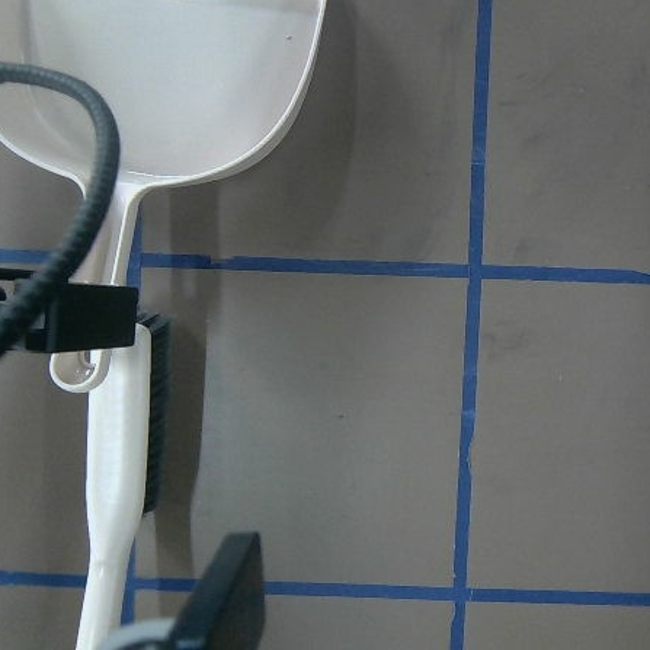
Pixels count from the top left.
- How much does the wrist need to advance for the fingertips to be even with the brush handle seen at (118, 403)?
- approx. 0.273 m
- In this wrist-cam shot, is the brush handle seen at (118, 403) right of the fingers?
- no
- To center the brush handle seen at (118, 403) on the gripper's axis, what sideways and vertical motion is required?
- left: 0.204 m / down: 0.033 m
